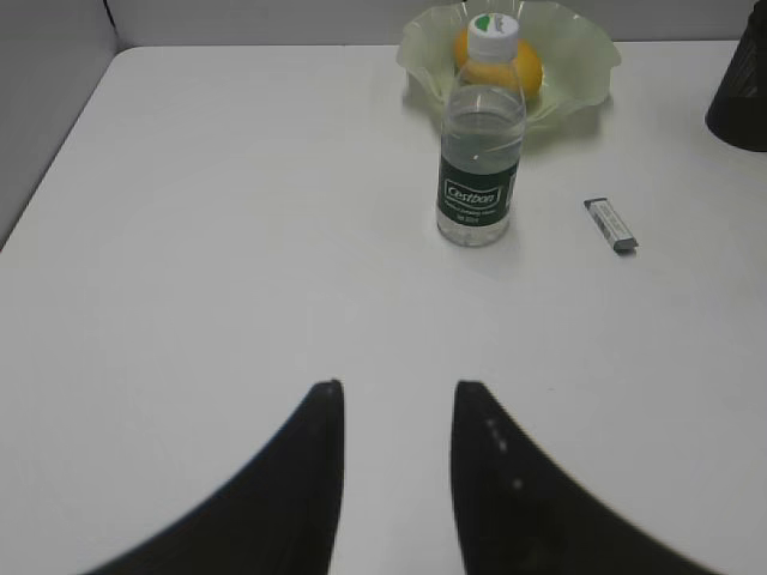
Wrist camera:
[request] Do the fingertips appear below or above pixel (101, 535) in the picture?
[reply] above
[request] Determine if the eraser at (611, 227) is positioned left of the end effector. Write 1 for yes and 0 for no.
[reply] 0
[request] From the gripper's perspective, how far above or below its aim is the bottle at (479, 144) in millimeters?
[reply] up by 10
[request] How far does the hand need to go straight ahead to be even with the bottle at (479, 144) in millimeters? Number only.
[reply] 306
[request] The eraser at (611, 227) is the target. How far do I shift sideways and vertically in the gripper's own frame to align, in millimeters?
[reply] right by 178 / down by 64
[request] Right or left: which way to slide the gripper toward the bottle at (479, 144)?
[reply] right
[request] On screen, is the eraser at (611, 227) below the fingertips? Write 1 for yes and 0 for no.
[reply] 0
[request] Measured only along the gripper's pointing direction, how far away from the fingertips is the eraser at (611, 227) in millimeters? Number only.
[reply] 357
